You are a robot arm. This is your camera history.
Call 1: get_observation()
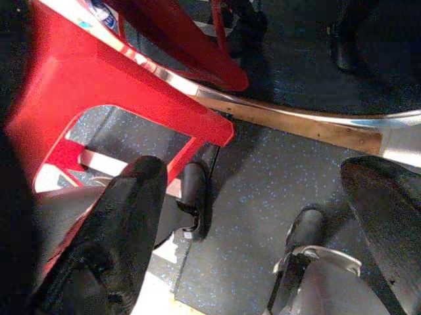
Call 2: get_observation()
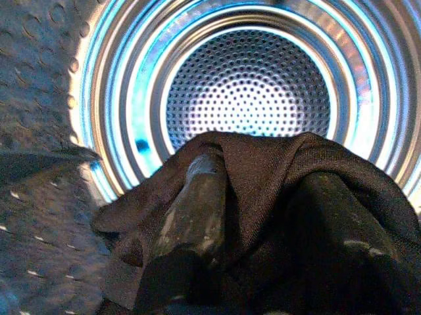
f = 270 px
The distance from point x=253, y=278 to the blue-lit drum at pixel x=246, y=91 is 43 cm.
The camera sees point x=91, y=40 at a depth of 40 cm.
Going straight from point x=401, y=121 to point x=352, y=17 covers 18 cm.
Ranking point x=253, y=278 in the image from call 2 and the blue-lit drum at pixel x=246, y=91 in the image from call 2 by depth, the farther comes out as the blue-lit drum at pixel x=246, y=91 in the image from call 2.
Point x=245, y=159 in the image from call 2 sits 8 cm from the camera.
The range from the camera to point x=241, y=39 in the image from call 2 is 47 cm.
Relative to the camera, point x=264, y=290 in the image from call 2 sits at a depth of 8 cm.
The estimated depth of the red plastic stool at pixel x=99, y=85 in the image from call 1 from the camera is 31 cm.
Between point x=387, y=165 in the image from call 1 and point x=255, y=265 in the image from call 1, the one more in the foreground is point x=387, y=165 in the image from call 1.
